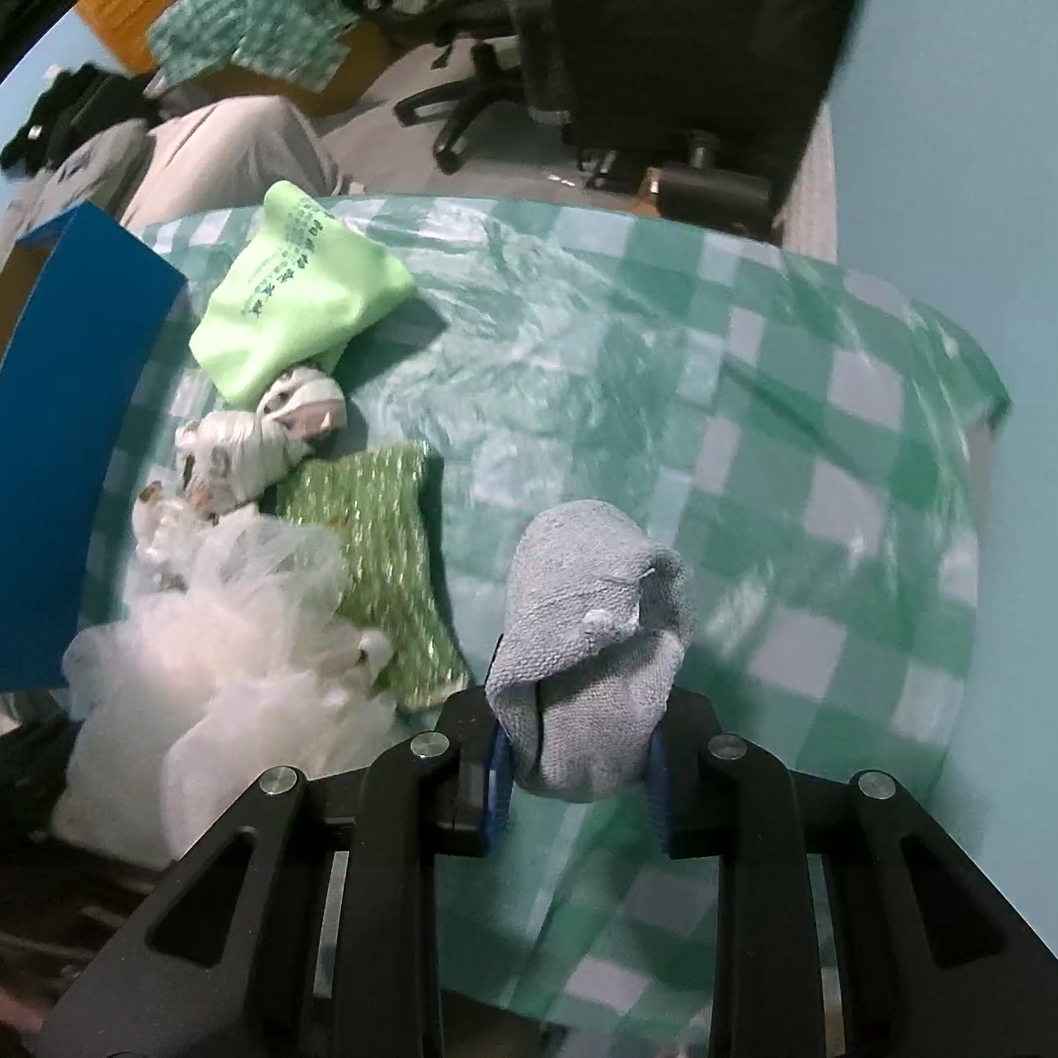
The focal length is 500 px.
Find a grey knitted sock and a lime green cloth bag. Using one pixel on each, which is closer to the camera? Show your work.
Grey knitted sock: pixel (597, 611), depth ≈ 8.8 cm
Lime green cloth bag: pixel (308, 284), depth ≈ 17.7 cm
Compare the depths: 8.8 < 17.7
Closer: grey knitted sock
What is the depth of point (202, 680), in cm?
11.6
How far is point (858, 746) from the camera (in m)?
0.17
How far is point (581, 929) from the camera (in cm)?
16.3
